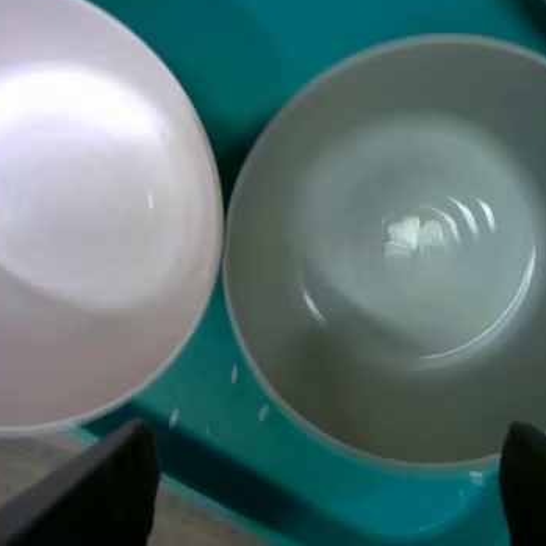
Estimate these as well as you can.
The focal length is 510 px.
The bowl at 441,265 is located 4.1 in from the end effector's fingertips.
